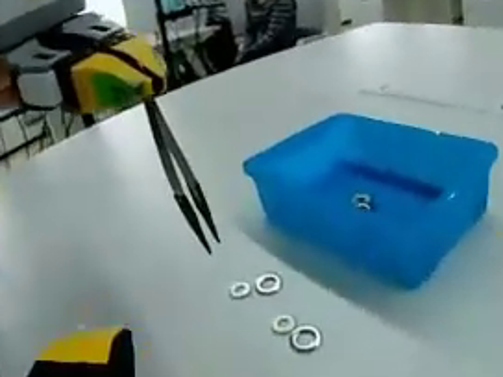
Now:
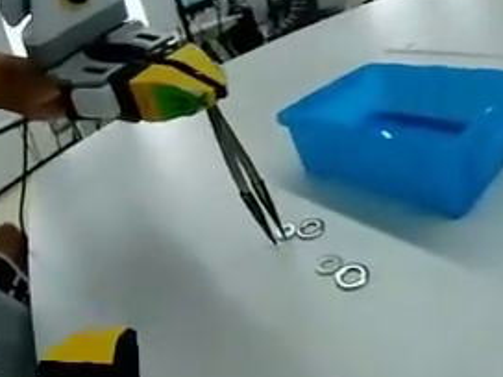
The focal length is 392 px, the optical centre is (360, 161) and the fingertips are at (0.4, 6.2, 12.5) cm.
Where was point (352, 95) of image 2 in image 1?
[319, 147]
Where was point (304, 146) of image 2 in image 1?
[267, 200]
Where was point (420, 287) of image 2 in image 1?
[374, 355]
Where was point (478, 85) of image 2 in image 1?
[445, 151]
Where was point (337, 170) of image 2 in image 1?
[299, 228]
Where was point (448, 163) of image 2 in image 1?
[408, 239]
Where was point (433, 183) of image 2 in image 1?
[392, 251]
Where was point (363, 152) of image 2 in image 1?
[326, 214]
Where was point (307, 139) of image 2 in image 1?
[272, 193]
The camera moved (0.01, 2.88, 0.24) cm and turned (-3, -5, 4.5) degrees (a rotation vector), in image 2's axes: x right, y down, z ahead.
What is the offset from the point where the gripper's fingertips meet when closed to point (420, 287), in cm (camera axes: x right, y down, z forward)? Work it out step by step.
Same point in image 1: (374, 355)
Lens distortion: too large to triangulate
Estimated depth ≈ 19.3 cm
Right of the camera ≈ 3.1 cm
Down from the camera ≈ 6.5 cm
From the fingertips = (right, down, depth) - fingertips = (3.1, 6.5, 19.3) - (0.4, 6.2, 12.5) = (2.7, 0.3, 6.8) cm
If I closed now, would that point be between the fingertips? no
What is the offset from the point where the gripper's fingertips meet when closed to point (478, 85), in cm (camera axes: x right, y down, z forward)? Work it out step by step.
Same point in image 1: (445, 151)
Lens distortion: too large to triangulate
Estimated depth ≈ 30.0 cm
Right of the camera ≈ 9.4 cm
Down from the camera ≈ -6.1 cm
From the fingertips = (right, down, depth) - fingertips = (9.4, -6.1, 30.0) - (0.4, 6.2, 12.5) = (9.0, -12.3, 17.5) cm
If I closed now, would that point be between the fingertips? no
